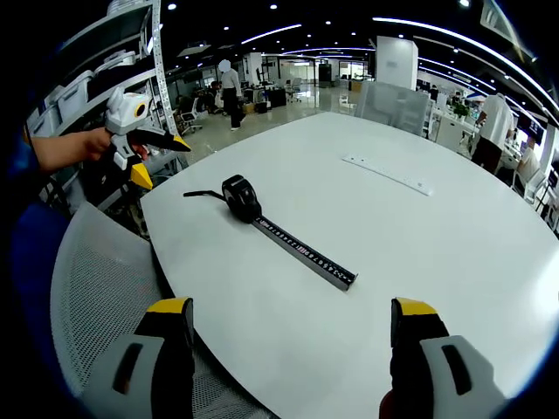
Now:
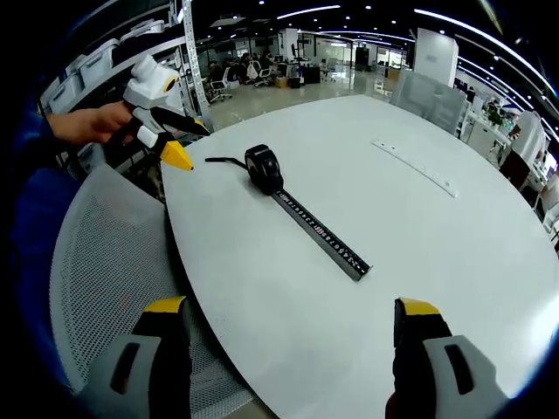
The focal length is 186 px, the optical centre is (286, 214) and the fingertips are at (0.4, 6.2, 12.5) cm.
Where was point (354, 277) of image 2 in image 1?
[342, 288]
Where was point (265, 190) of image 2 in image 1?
[244, 219]
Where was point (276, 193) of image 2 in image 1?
[256, 220]
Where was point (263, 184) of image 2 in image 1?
[242, 213]
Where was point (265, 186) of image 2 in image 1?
[244, 215]
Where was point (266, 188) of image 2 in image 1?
[246, 217]
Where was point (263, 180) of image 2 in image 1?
[242, 209]
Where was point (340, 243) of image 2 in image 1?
[323, 258]
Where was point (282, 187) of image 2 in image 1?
[261, 213]
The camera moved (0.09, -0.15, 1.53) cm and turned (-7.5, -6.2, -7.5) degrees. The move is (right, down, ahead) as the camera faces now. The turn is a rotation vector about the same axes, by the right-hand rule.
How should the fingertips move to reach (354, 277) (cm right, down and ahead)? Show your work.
Same point in image 1: (342, 288)
Lens distortion: small
Without the rotation = (342, 288) rotated by (7.5, 6.2, 7.5) degrees = (353, 271)
Parallax in y = 271 − 277 = -6 px, too small to triangulate
Depth ≈ 24.3 cm
Right of the camera ≈ 9.8 cm
Down from the camera ≈ 9.2 cm
From the fingertips = (right, down, depth) − fingertips = (9.8, 9.2, 24.3) − (0.4, 6.2, 12.5) = (9.4, 3.0, 11.8) cm
Is that point where the fingertips would close? no
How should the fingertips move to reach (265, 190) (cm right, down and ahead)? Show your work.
Same point in image 1: (244, 219)
Lens distortion: small
Without the rotation = (244, 219) rotated by (7.5, 6.2, 7.5) degrees = (266, 191)
Parallax in x = 266 − 265 = 1 px, too small to triangulate
Depth ≈ 36.2 cm
Right of the camera = (x − centre x) × depth / focal length = (265 − 286) × 36.2 / 186 = -4.1 cm
Down from the camera = (y − centre y) × depth / focal length = (190 − 214) × 36.2 / 186 = -4.7 cm
From the fingertips = (right, down, depth) − fingertips = (-4.1, -4.7, 36.2) − (0.4, 6.2, 12.5) = (-4.5, -10.9, 23.7) cm
Is that point where the fingertips would close? no
